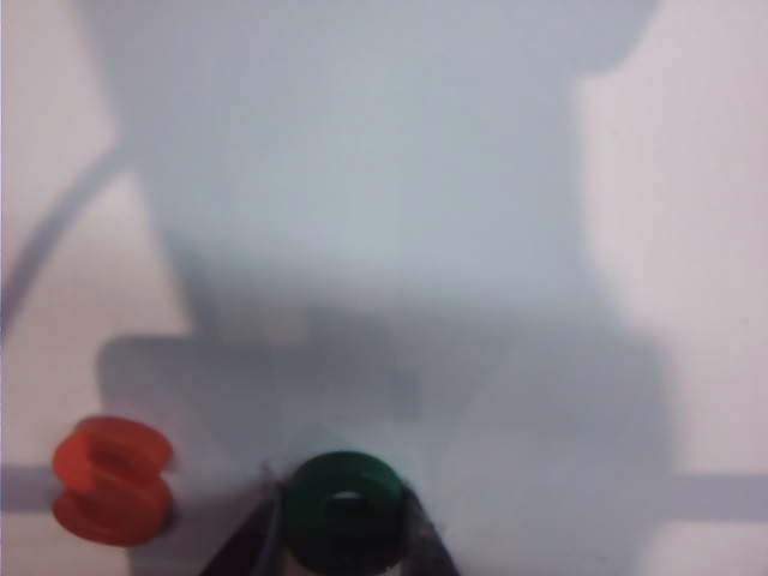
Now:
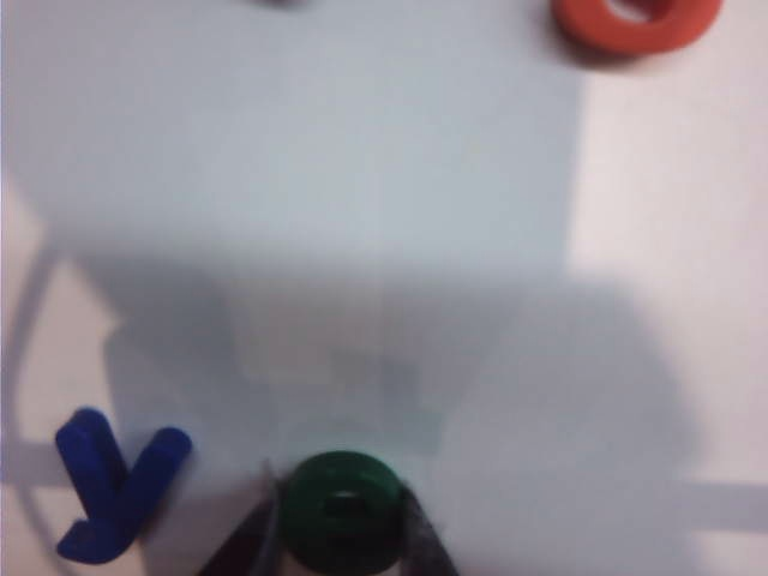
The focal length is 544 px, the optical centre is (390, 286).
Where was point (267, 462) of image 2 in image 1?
moved
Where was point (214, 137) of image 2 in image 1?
out of view
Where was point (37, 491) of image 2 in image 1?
out of view
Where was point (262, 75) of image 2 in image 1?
out of view
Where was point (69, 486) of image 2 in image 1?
out of view
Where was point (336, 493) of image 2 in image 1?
moved
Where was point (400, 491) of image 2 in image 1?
on the gripper
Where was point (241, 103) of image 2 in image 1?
out of view
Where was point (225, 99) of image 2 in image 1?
out of view
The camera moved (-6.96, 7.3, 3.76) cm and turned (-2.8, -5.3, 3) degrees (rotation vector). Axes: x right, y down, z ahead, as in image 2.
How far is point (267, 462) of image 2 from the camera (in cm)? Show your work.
Match in image 1: it moved, so can't triangulate
Depth ≈ 10.0 cm
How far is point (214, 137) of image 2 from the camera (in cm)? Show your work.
Match in image 1: out of view, so can't triangulate
Depth ≈ 8.0 cm
